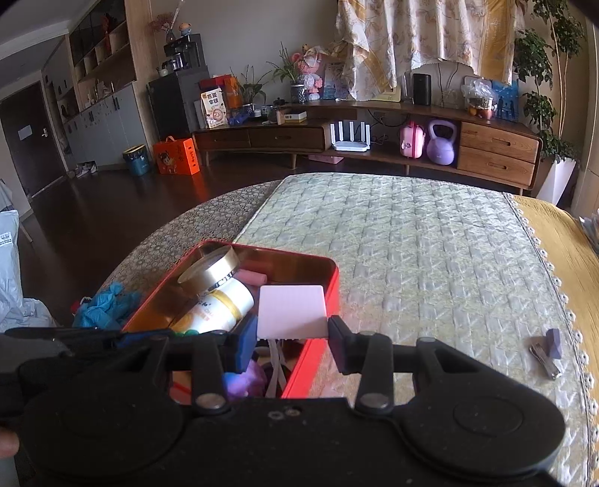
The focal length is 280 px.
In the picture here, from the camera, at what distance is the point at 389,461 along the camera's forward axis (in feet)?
0.126

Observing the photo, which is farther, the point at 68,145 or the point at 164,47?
the point at 68,145

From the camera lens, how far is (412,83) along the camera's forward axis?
54.66 inches

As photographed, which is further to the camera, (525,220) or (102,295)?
(525,220)

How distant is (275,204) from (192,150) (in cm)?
189.3

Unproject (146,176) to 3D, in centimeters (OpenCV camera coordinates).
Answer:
(-144.3, -77.7, 238.4)

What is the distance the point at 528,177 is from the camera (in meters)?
1.123

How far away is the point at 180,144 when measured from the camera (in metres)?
1.986

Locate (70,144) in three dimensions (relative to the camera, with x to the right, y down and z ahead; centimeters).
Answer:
(-367.0, -182.1, 320.3)

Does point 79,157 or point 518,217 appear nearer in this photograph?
point 518,217

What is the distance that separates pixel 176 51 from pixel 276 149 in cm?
140.7

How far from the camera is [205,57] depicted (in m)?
1.906

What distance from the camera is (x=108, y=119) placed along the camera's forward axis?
242.4cm

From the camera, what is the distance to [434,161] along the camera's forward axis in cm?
141.2

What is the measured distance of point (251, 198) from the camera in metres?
0.576

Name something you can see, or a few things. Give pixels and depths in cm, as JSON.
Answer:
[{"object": "red tin", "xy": [331, 284], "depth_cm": 26.1}, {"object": "pale pink rectangular block", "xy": [291, 311], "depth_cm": 14.6}]

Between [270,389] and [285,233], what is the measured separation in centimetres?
27.5

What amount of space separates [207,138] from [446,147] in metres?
1.747
